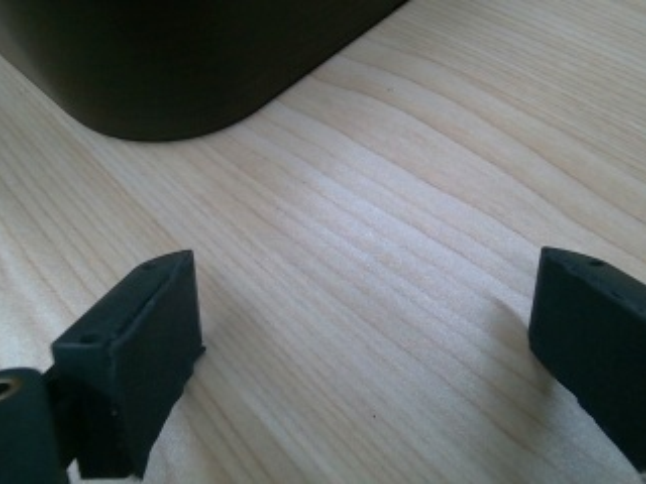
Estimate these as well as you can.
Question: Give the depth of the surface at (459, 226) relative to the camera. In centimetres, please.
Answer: 12.1 centimetres

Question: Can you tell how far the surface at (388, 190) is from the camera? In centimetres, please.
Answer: 12.7 centimetres

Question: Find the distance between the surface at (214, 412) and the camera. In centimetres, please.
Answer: 9.8 centimetres

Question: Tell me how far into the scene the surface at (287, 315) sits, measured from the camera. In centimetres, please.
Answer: 10.9 centimetres

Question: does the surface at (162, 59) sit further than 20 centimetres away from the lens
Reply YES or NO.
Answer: NO

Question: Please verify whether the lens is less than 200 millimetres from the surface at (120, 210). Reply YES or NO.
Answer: YES

